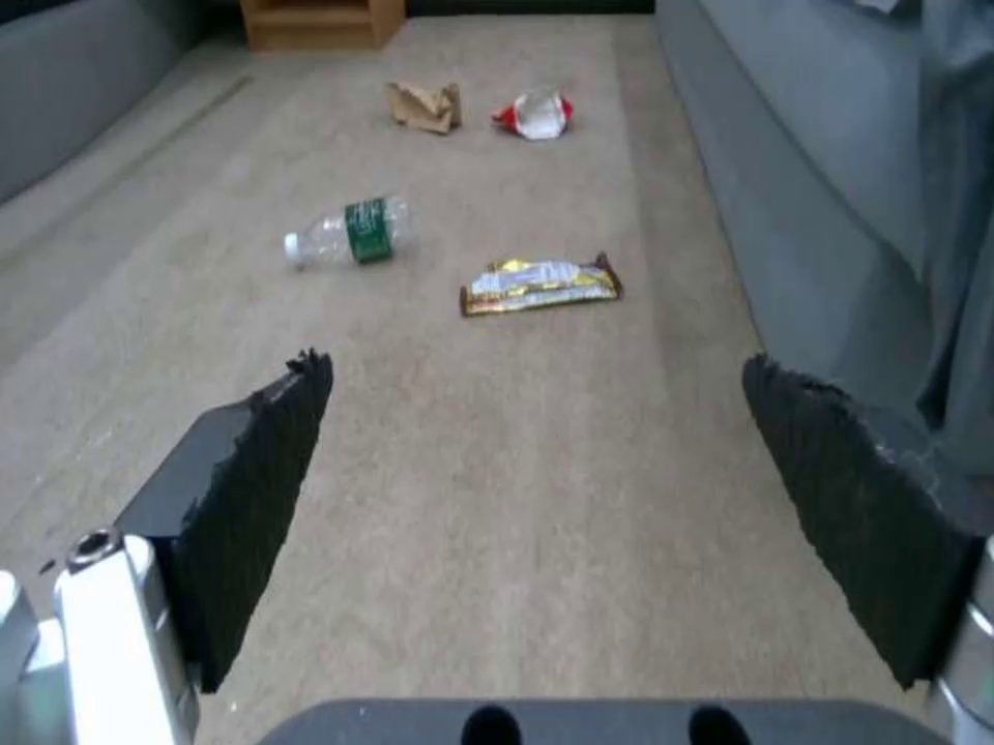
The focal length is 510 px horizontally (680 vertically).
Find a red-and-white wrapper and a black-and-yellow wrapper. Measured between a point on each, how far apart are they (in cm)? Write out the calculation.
Red-and-white wrapper: pixel (532, 113), depth ≈ 99.5 cm
Black-and-yellow wrapper: pixel (542, 284), depth ≈ 66.7 cm
Difference in the image plane ≈ 29.8 cm
Depth difference = 99.5 - 66.7 = 32.8 cm
Distance = sqrt(difference in the image plane^2 + depth difference^2) = sqrt(29.8^2 + 32.8^2) = 44.3 cm
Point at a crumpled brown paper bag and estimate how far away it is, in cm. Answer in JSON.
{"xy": [424, 105], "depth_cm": 103.6}
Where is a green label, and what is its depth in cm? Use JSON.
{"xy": [354, 233], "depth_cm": 69.8}
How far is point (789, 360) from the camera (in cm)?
51.7
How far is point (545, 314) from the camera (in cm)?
64.0
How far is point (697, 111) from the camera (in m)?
0.920
